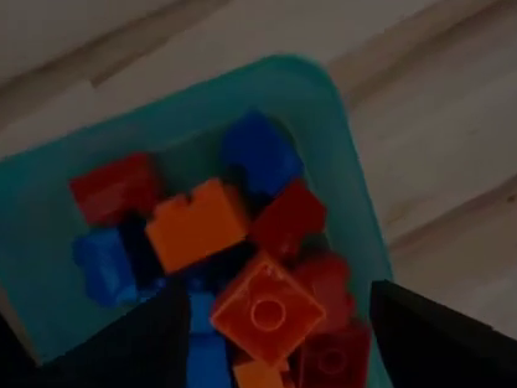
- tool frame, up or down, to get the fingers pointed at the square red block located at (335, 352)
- Down.
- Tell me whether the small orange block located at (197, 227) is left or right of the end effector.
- Left.
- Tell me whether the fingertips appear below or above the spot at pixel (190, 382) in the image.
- Above.
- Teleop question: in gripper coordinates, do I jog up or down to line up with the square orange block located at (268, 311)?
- Down.
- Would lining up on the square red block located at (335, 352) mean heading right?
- Yes.
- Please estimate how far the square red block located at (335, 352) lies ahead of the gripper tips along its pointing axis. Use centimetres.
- Approximately 5.8 cm.
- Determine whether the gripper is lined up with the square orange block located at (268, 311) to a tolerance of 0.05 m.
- Yes.
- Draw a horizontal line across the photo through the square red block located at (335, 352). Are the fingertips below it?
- No.
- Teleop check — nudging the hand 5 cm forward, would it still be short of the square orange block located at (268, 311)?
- No.
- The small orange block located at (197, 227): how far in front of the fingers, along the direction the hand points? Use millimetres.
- Approximately 38 mm.
